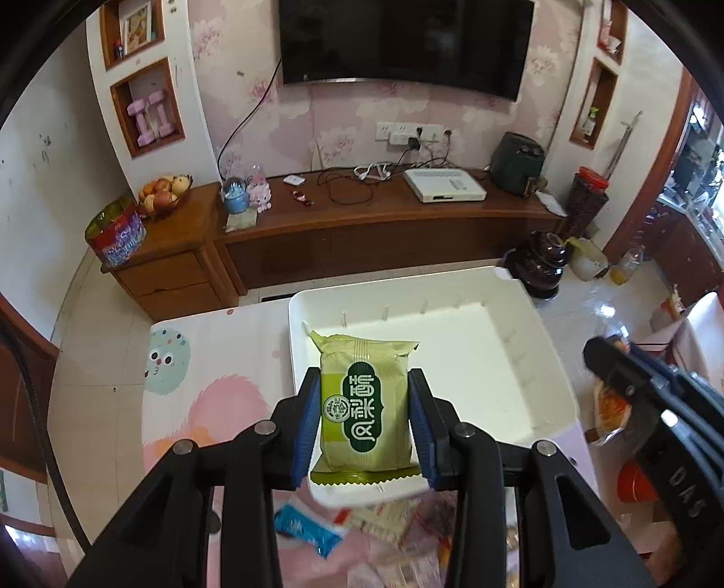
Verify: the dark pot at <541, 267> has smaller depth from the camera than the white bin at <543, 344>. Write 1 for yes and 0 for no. 0
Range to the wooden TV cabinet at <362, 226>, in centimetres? 103.6
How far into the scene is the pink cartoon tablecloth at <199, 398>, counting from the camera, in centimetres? 32.4
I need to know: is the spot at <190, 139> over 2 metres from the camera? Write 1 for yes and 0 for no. 0
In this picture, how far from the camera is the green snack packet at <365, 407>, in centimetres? 10.0
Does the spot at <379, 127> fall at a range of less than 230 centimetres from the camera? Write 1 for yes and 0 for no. 1
